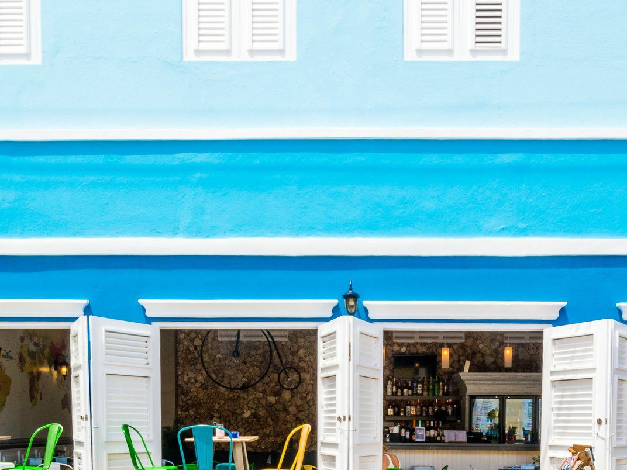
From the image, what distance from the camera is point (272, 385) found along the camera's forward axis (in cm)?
1451

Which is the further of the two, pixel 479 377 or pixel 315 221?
pixel 479 377

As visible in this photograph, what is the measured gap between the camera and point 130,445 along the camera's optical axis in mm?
8300

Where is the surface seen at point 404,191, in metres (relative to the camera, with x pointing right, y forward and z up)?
(0.89, 9.05, 0.42)

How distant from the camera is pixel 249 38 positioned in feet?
30.2

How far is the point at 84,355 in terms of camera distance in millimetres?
8313

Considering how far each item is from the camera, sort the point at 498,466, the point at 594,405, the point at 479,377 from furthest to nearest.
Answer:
1. the point at 479,377
2. the point at 498,466
3. the point at 594,405

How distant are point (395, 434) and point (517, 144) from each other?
180 inches

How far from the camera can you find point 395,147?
905 centimetres

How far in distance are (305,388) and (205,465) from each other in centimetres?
686

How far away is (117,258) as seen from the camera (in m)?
9.17

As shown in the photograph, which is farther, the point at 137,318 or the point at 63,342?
the point at 63,342

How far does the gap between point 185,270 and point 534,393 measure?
226 inches

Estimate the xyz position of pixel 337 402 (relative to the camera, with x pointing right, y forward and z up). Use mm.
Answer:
(219, 8330, -1499)

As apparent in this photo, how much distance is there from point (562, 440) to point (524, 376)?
14.2 ft

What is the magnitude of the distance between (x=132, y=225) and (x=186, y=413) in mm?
6008

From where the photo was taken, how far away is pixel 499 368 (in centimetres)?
1377

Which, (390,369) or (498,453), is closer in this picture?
(498,453)

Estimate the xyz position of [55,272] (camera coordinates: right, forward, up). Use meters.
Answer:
(-2.50, 9.22, -0.37)

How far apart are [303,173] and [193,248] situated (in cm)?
129

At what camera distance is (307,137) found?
9.06 metres

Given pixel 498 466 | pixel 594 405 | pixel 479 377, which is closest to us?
pixel 594 405

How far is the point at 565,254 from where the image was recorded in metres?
8.83
